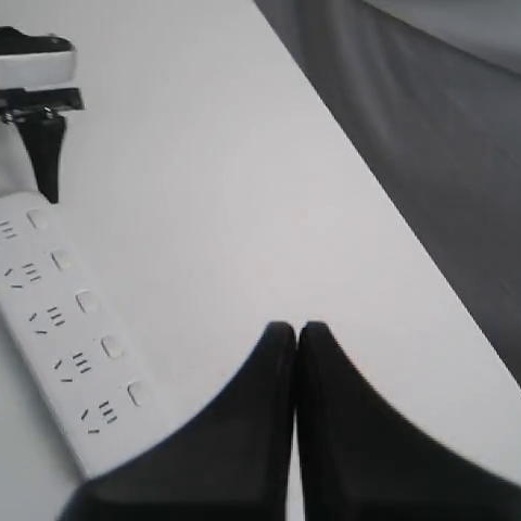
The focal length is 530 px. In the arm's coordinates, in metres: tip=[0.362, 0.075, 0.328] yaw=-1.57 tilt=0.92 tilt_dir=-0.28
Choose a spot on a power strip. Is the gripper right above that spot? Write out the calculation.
Power strip: at (93, 380)
Spot straight below the gripper: (121, 497)
Offset right in the picture ≈ -0.035 m
Offset up in the picture ≈ 0.076 m
Picture right, in the arm's axes = (cos(yaw), sin(yaw)) = (cos(-1.57), sin(-1.57)) = (0.001, -1.000)
Picture up, in the arm's axes = (-sin(yaw), cos(yaw)) = (1.000, 0.001)
Move = offset right × picture right + offset up × picture up = -0.035 × (0.001, -1.000) + 0.076 × (1.000, 0.001) = (0.076, 0.035) m
New position = tip + move = (0.362, 0.075) + (0.076, 0.035) = (0.438, 0.110) m
Distance to move = √(0.076² + 0.035²) = 0.084 m
Lined up (within 0.02 m)? 0.084 ≥ 0.02, so no
